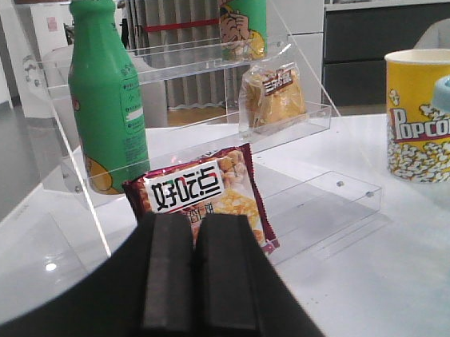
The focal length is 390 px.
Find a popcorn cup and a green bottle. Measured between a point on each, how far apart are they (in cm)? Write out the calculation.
Popcorn cup: at (419, 114), depth ≈ 53.0 cm
Green bottle: at (106, 98), depth ≈ 35.7 cm
Difference in the image plane ≈ 38.0 cm
Depth difference = 53.0 - 35.7 = 17.3 cm
Total distance = √(difference in the image plane² + depth difference²) = √(38.0² + 17.3²) = 41.8 cm
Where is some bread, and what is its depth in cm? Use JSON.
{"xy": [272, 96], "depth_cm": 48.1}
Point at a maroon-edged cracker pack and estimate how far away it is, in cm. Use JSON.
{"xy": [204, 190], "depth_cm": 38.0}
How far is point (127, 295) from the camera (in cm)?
7.6
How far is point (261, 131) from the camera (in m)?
0.480
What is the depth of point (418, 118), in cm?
53.3
